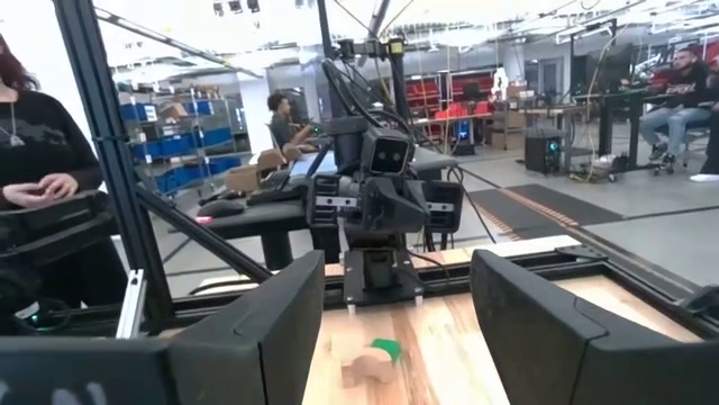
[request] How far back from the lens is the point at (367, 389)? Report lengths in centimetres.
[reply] The camera is 41.0cm from the point at (367, 389).
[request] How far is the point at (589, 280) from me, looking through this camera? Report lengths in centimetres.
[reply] 57.9cm from the camera.
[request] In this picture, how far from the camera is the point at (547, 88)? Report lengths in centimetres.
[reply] Estimated at 459.0cm.
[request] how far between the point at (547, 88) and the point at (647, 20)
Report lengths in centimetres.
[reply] Just about 121.3cm.
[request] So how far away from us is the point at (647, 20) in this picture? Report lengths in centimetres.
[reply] The camera is 413.6cm from the point at (647, 20).
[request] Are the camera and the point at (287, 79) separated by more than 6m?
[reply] no
